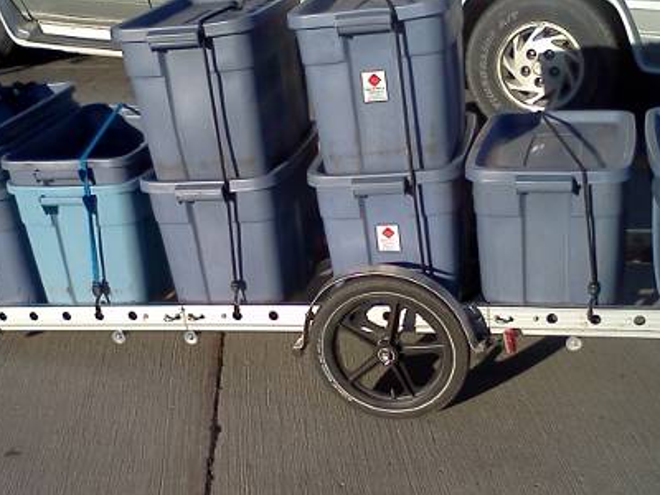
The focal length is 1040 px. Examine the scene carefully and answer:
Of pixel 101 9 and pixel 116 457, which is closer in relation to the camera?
pixel 116 457

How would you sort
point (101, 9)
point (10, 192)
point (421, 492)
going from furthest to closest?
1. point (101, 9)
2. point (10, 192)
3. point (421, 492)

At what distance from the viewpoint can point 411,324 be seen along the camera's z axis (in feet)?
13.0

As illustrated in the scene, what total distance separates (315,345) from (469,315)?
23.2 inches

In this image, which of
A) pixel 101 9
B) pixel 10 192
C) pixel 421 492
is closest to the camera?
pixel 421 492

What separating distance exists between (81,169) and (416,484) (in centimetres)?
184

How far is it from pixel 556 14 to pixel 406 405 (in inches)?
130

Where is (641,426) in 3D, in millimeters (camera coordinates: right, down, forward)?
(1179, 678, 3882)

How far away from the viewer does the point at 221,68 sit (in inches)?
153

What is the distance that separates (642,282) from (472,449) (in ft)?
4.79

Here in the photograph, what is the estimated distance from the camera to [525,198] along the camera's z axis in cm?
377

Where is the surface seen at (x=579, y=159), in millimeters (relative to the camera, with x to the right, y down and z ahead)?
(933, -329, 3865)

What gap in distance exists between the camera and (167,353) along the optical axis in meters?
4.64

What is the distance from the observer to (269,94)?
409 centimetres

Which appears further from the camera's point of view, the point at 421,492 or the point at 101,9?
the point at 101,9

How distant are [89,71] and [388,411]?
19.5ft

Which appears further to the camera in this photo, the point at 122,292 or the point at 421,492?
the point at 122,292

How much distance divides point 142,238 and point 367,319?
101 centimetres

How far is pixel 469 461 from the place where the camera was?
375 centimetres

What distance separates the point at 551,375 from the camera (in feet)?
13.9

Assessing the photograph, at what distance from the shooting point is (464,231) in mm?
4183

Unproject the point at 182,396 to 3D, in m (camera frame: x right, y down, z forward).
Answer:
(-0.61, 0.62, 4.30)

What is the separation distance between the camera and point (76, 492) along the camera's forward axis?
12.3 ft
